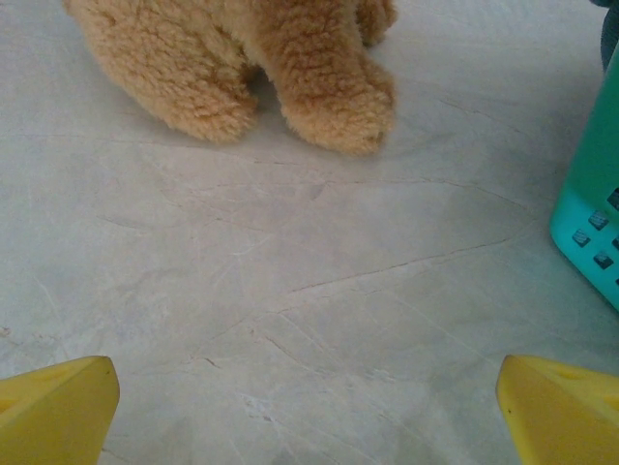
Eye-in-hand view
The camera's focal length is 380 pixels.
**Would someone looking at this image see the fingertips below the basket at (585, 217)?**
Yes.

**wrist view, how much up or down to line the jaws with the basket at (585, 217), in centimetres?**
1.6cm up relative to the gripper axis.

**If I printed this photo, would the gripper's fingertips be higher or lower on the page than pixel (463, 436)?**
In the photo, the gripper's fingertips appear higher than pixel (463, 436).

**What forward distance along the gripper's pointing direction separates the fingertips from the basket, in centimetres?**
Roughly 6.0cm.

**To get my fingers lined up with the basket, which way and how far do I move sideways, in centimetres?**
10.4cm to the right, more or less.

